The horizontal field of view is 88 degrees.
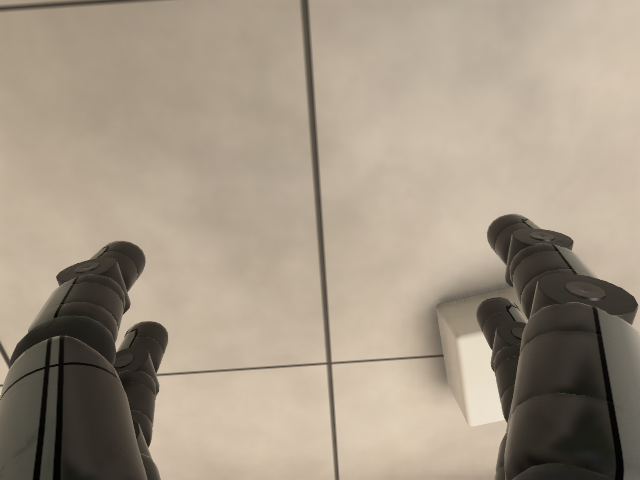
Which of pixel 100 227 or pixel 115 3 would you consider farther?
pixel 100 227

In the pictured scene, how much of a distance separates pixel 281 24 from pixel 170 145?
0.113 meters

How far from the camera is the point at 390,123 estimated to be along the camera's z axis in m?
0.238

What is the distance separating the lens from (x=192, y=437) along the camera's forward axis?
35.2cm

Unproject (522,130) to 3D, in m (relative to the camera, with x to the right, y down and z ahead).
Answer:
(0.148, -0.080, 0.242)

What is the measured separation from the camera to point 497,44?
22.1cm

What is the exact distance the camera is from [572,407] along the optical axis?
0.046 m

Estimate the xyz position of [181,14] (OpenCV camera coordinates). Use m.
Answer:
(-0.088, -0.144, 0.210)

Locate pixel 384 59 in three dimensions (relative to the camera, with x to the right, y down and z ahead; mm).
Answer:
(44, -122, 223)

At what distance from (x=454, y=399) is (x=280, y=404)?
17.9cm

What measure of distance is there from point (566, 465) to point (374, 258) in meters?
0.238

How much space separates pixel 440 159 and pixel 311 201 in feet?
0.336

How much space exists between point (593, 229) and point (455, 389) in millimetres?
179

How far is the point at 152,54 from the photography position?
0.218 meters

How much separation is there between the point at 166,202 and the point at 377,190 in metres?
0.164

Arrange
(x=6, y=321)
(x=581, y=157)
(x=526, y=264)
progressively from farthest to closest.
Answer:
(x=6, y=321) > (x=581, y=157) > (x=526, y=264)

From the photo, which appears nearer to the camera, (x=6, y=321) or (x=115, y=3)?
(x=115, y=3)

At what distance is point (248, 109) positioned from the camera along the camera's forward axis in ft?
0.762

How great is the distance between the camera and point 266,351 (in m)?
0.312

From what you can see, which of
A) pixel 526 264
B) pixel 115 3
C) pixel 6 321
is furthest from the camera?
pixel 6 321

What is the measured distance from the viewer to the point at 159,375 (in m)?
0.319

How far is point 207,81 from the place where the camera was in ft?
0.738
